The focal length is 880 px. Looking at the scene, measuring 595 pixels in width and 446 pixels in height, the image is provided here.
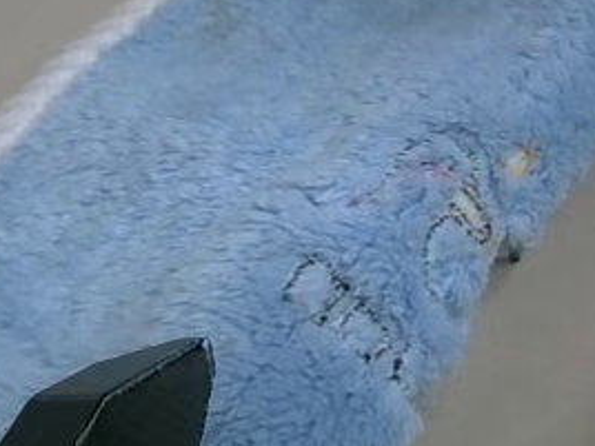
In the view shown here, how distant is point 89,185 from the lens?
0.474ft

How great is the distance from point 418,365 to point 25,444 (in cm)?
6.2

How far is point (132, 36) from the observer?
0.170m

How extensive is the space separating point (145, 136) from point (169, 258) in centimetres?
2.9

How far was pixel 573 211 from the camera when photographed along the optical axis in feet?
0.490

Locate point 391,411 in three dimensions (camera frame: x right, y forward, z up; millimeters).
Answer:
(13, 118, -26)

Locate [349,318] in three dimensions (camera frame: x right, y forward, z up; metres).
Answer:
(0.007, 0.119, -0.013)

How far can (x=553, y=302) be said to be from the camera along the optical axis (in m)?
0.139

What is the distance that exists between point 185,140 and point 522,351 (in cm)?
6.4

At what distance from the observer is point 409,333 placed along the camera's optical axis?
0.398 ft

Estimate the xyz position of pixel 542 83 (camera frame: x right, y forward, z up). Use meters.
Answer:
(0.041, 0.146, 0.024)

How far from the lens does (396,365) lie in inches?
4.69

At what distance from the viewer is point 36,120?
157mm

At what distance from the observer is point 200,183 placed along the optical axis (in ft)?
0.460

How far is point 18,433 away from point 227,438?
0.036 metres

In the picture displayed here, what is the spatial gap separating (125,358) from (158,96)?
73mm

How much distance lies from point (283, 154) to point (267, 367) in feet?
0.134

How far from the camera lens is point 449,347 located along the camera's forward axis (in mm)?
125
